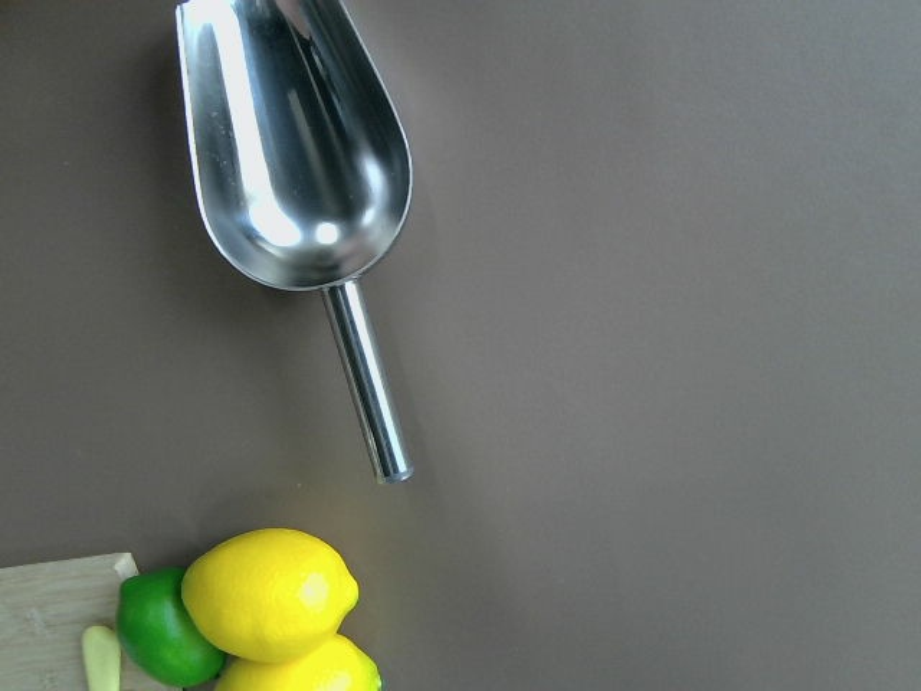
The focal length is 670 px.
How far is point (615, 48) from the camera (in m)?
0.307
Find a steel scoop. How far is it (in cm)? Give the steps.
Position in the image: (302, 169)
Opposite edges: (219, 249), (399, 230)
Apparent size = sqrt((399 - 219)**2 + (249 - 230)**2) = 181 px
Physical size ~ 8.2 cm
Depth = focal length * physical size / apparent size = 670 * 8.2 / 181 = 30.4 cm
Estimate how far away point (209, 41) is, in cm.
29.5
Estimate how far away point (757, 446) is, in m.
0.356
